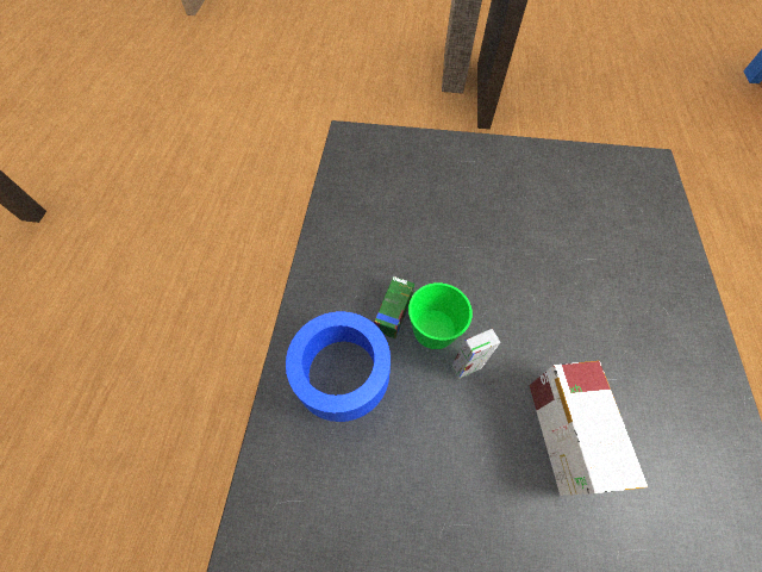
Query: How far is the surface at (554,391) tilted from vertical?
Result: 0 deg
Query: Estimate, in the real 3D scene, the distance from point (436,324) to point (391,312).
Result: 6.2 cm
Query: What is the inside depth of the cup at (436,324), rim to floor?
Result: 5.0 cm
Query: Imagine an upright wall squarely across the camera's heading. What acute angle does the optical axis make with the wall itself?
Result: 29 deg
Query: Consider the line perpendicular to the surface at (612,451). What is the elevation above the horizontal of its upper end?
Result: 90 deg
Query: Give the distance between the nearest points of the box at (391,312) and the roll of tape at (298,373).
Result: 0.8 cm
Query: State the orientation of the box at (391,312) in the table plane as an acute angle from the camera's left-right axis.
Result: 69 deg
